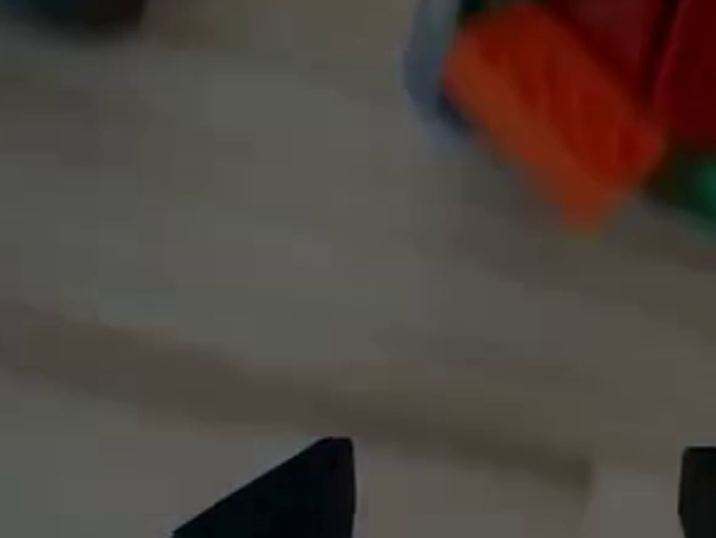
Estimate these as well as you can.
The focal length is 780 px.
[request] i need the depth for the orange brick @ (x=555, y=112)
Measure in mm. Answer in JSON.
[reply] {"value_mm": 228}
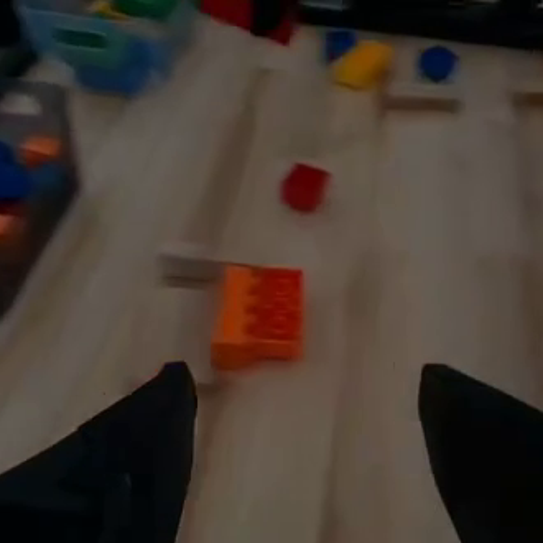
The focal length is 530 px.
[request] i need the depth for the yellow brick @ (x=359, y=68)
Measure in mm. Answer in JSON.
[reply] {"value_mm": 565}
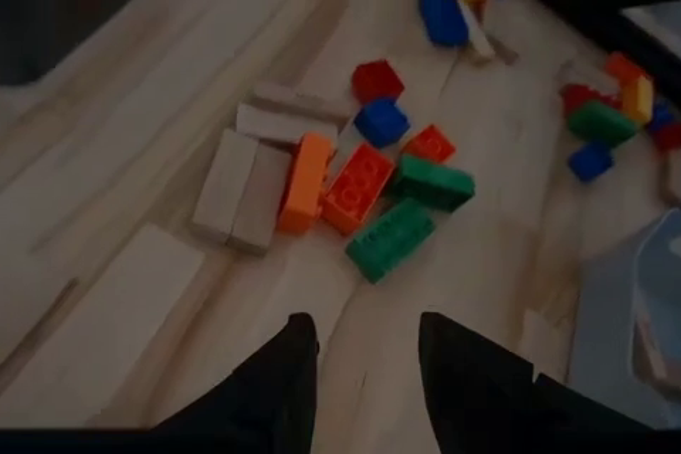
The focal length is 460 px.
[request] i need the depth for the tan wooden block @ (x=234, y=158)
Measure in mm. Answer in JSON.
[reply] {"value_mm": 305}
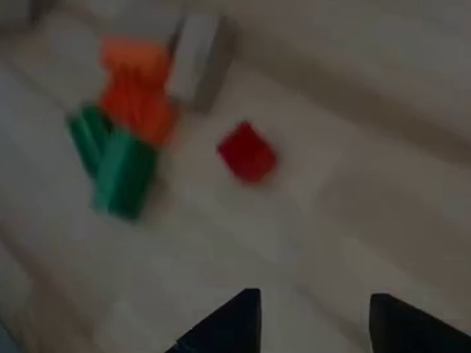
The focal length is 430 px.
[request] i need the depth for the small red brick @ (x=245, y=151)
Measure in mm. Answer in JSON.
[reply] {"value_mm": 293}
